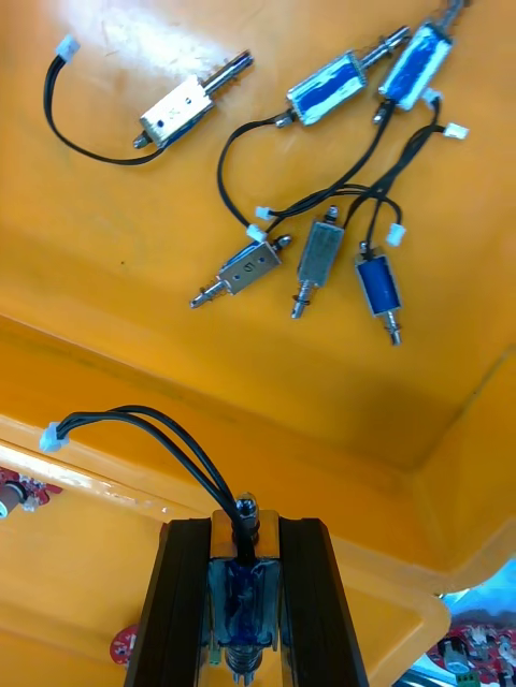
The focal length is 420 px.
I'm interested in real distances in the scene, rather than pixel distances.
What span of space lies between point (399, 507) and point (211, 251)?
0.576 feet

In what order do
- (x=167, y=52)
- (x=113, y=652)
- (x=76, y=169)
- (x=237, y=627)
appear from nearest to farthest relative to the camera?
(x=237, y=627) < (x=167, y=52) < (x=76, y=169) < (x=113, y=652)

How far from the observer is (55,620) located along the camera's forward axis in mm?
357

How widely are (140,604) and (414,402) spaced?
27.5 centimetres

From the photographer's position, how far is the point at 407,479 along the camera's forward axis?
0.850 feet

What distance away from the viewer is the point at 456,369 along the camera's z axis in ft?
0.76

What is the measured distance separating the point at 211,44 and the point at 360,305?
0.14 meters

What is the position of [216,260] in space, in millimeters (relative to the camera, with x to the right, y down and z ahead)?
(-16, -37, 217)

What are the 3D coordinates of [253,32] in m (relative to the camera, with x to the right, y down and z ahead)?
(0.002, -0.126, 0.175)

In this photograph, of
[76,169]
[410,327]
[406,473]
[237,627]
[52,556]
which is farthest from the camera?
[52,556]

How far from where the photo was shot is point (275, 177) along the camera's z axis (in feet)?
0.65

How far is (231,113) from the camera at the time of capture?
0.19m

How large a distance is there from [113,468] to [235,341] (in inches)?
3.54

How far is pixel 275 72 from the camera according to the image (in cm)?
18.0

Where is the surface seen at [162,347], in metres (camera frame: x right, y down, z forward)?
(-0.048, 0.008, 0.241)

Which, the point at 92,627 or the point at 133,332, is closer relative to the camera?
the point at 133,332

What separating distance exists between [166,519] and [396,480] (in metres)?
0.14

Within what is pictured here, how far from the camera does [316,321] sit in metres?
0.23

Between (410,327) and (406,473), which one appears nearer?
(410,327)

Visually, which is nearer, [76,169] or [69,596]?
[76,169]

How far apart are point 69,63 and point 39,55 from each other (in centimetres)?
1.4

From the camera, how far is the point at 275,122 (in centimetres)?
18.0

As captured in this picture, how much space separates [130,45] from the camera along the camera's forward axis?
0.590ft
